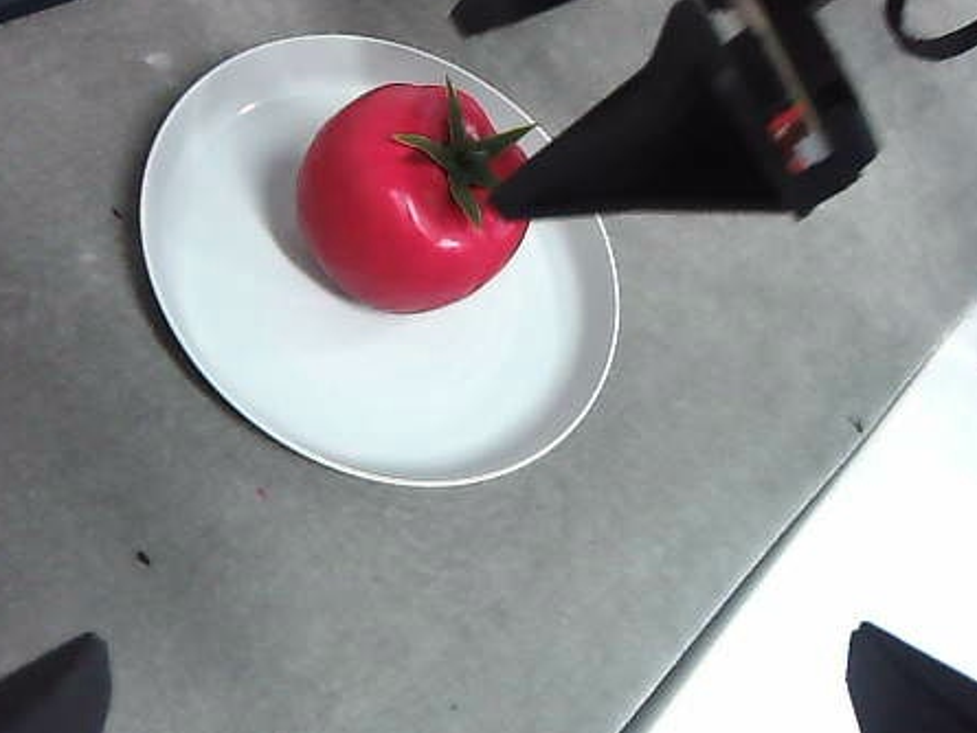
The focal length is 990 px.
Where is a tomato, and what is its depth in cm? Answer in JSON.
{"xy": [400, 196], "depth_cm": 32.2}
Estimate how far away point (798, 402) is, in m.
0.457
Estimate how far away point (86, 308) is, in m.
0.334
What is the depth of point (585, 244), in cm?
42.0
